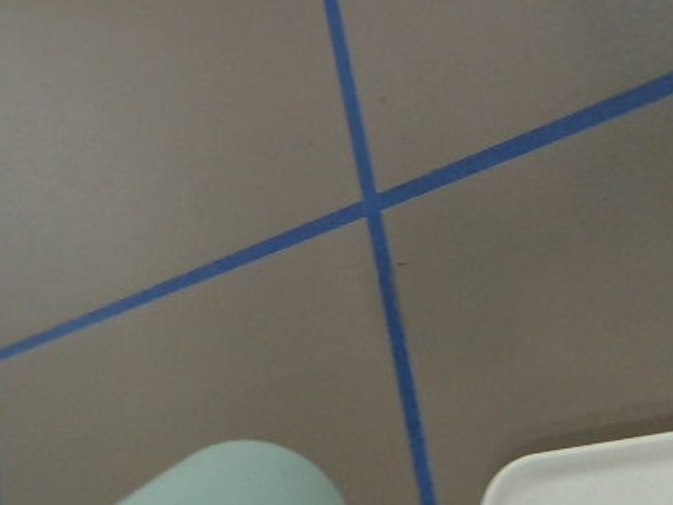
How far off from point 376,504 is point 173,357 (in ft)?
0.58

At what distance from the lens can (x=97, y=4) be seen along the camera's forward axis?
598 millimetres

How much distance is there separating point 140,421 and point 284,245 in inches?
6.76

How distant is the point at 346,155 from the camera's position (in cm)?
45.1

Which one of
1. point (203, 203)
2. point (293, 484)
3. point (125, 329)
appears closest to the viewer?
point (293, 484)

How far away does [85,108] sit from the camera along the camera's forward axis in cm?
59.5

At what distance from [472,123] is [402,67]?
0.06 m

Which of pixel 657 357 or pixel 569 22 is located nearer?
pixel 657 357

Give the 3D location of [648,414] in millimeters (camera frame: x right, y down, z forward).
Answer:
(139, 72, 347)

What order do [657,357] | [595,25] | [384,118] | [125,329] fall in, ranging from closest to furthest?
[657,357]
[595,25]
[384,118]
[125,329]

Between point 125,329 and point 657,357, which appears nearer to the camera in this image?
point 657,357

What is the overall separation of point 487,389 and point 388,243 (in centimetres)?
9.7

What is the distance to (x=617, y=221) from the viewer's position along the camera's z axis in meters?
0.36

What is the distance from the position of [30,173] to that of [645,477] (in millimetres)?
513

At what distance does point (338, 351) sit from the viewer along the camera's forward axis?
442 millimetres

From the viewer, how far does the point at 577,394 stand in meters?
0.36

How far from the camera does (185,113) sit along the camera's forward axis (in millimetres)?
531

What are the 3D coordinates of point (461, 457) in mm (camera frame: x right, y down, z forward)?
(64, 105, 394)

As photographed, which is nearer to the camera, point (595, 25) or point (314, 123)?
point (595, 25)

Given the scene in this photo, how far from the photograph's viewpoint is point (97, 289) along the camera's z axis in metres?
0.57

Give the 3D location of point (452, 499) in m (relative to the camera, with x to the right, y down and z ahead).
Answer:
(0.059, 0.127, 0.395)

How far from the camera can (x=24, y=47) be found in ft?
2.14

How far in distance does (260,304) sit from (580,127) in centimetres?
21.6
